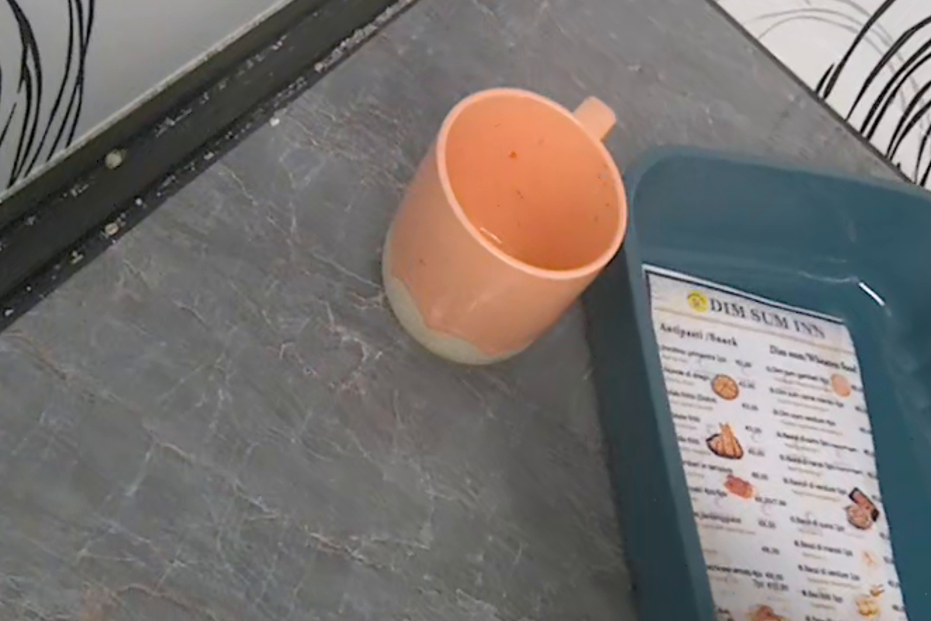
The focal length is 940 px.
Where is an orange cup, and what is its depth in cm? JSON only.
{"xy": [542, 231], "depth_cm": 45.6}
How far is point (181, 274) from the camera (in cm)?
42.5
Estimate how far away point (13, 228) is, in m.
0.444
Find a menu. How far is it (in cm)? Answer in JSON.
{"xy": [758, 364], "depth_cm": 52.3}
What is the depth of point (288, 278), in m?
0.443
